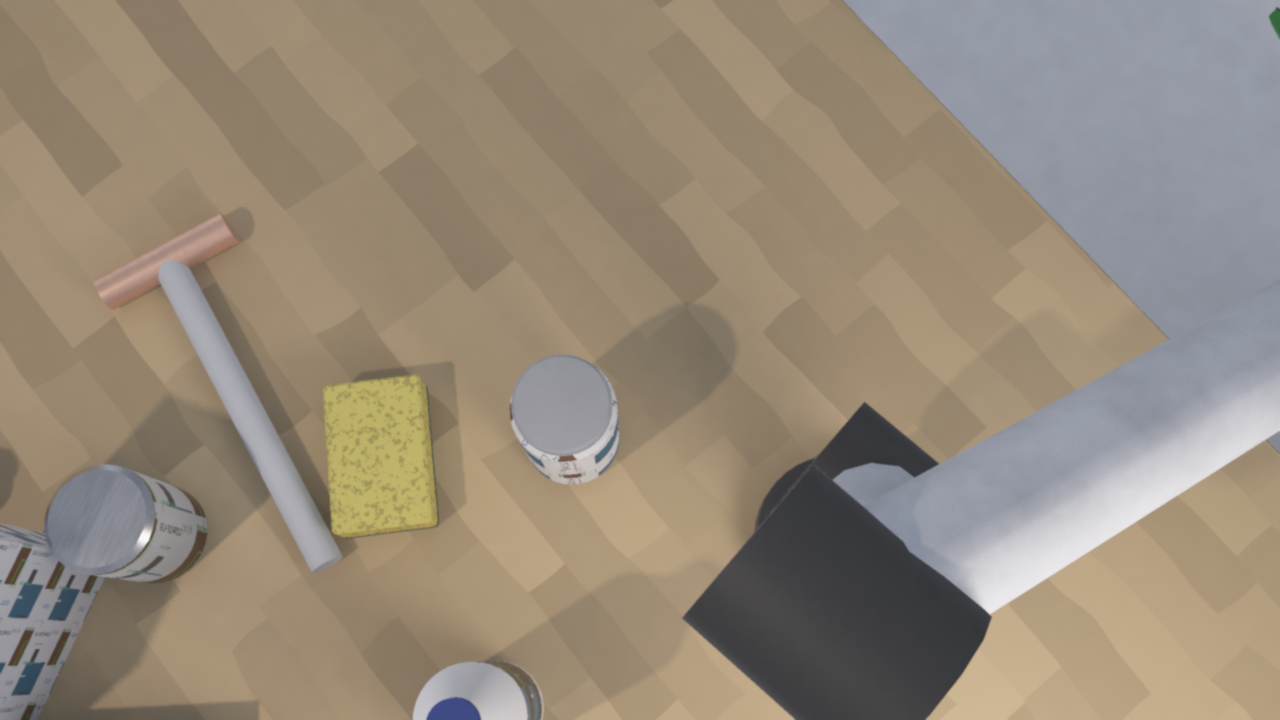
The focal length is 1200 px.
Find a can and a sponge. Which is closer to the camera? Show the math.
Can: pixel (124, 525), depth ≈ 80.1 cm
Sponge: pixel (380, 457), depth ≈ 88.6 cm
Depths: 80.1 < 88.6
Closer to the camera: can
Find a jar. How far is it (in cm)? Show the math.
Position in the image: (566, 418)
Endpoints: (512, 424), (617, 414)
Span in pixels = √((617 − 512)² + (424 − 414)²) = 105 px
Actual span ≈ 7.0 cm
Depth = focal length × actual span / span in pixels = 1200 × 7.0 / 105 = 80.0 cm
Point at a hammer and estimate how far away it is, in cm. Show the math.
Position in the image: (224, 371)
Endpoints: (157, 246), (328, 566)
Span in pixels = √((328 − 157)² + (566 − 246)²) = 363 px
Actual span ≈ 28.8 cm
Depth = focal length × actual span / span in pixels = 1200 × 28.8 / 363 = 95.2 cm
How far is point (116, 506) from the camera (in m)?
0.804
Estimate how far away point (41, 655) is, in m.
0.848
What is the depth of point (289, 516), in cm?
88.8
